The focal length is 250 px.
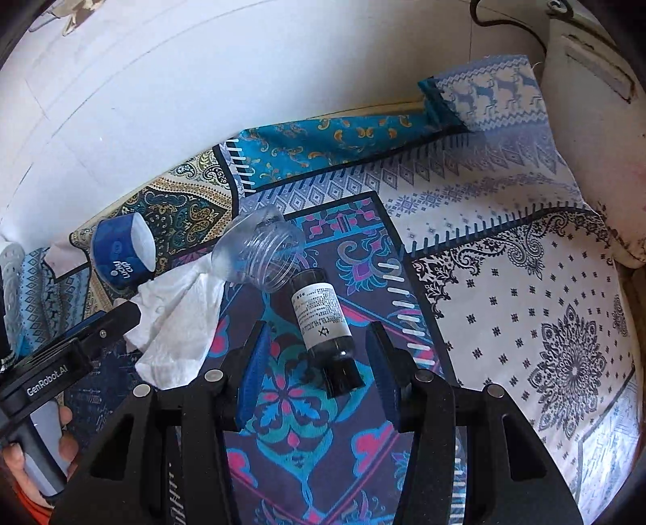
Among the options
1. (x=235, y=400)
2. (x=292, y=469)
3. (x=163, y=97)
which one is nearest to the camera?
(x=235, y=400)

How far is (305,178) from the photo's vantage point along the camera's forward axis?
0.726 ft

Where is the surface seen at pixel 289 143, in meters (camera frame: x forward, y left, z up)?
(0.201, 0.024, 0.110)

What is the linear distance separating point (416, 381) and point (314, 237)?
135mm

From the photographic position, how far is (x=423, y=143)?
20.2 cm

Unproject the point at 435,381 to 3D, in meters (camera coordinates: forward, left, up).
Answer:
(0.072, -0.041, -0.039)

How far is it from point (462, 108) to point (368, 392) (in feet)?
0.65

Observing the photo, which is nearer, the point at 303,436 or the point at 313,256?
the point at 303,436

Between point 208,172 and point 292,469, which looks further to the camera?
point 208,172

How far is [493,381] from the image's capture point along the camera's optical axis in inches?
4.56

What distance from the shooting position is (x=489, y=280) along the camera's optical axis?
147mm

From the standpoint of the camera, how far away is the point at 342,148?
19.8 centimetres

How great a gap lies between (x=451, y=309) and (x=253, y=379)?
5.01 inches

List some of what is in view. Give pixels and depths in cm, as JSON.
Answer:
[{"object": "small dark bottle", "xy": [323, 323], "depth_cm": 13.0}]

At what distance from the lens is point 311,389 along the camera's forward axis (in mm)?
137

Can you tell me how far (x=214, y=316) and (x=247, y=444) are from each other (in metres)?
0.09

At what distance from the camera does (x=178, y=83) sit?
13.6 centimetres

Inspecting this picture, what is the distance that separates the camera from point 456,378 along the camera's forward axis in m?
0.12
